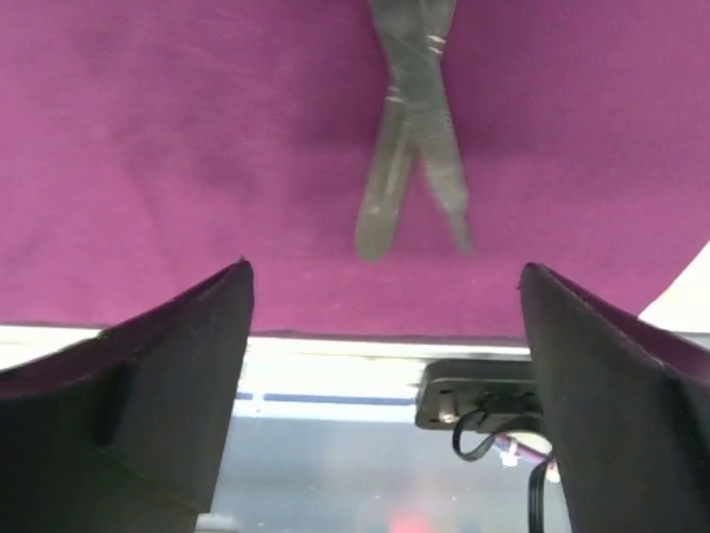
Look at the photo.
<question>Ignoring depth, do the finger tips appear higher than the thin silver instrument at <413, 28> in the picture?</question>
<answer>no</answer>
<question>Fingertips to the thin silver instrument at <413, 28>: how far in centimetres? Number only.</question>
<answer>6.6</answer>
